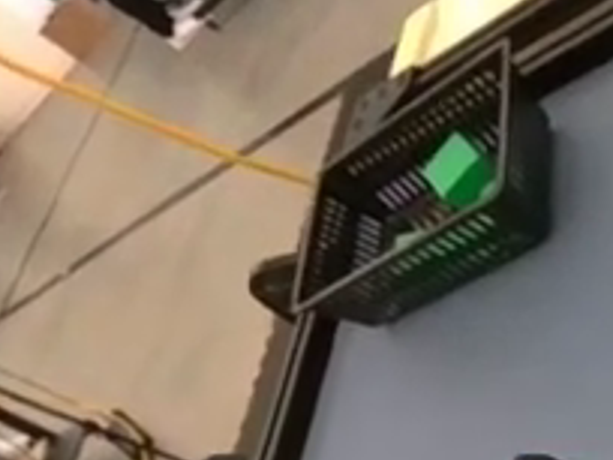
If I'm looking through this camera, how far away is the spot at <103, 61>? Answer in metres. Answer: 6.334 m.
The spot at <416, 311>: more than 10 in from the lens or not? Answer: Yes.
